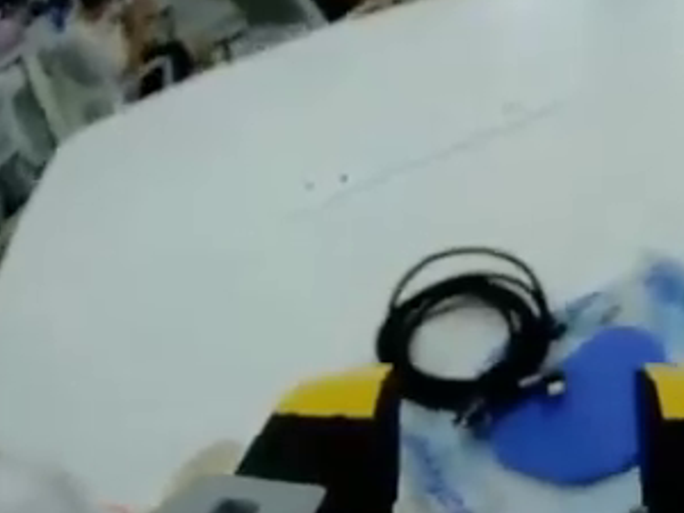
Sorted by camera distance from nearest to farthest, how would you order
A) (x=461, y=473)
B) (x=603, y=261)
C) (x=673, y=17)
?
(x=461, y=473), (x=603, y=261), (x=673, y=17)

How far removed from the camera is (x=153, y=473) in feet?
0.945

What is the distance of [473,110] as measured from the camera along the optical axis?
1.626ft

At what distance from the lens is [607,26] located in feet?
1.944

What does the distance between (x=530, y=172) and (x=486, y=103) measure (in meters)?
0.147

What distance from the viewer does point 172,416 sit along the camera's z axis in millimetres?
319

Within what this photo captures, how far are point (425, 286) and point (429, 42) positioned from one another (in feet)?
1.702

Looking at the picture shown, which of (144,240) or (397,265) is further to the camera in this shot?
(144,240)

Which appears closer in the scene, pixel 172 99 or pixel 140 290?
pixel 140 290

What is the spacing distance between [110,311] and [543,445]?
0.386 meters

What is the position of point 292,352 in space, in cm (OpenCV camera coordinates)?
(-3.6, 6.5, 33.0)

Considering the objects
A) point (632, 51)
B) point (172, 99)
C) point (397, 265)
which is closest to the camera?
point (397, 265)

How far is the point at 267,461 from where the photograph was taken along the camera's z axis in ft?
0.268

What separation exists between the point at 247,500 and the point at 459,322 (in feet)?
0.817

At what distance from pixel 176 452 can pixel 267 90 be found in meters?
0.577

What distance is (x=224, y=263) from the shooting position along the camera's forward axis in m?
0.426

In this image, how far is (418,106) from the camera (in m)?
0.542

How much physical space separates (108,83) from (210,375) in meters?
2.133

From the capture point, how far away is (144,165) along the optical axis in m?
0.655

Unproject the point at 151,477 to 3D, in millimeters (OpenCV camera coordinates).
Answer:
(-139, 148, 285)

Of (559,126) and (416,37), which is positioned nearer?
(559,126)

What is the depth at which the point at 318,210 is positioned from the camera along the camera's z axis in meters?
0.441

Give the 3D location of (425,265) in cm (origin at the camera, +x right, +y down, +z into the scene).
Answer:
(5.6, 0.6, 32.2)
